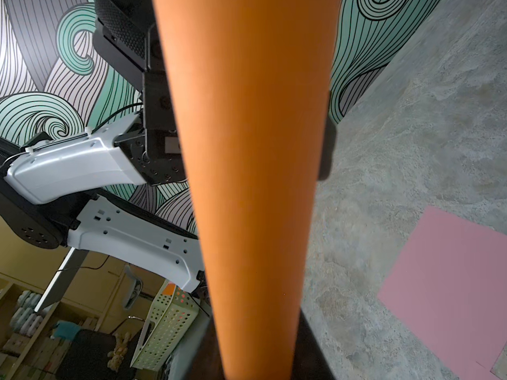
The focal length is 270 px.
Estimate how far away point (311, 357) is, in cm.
6.8
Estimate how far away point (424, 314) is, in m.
0.270
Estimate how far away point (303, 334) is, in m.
0.075
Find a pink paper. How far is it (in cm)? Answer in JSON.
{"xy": [466, 274], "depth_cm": 25.5}
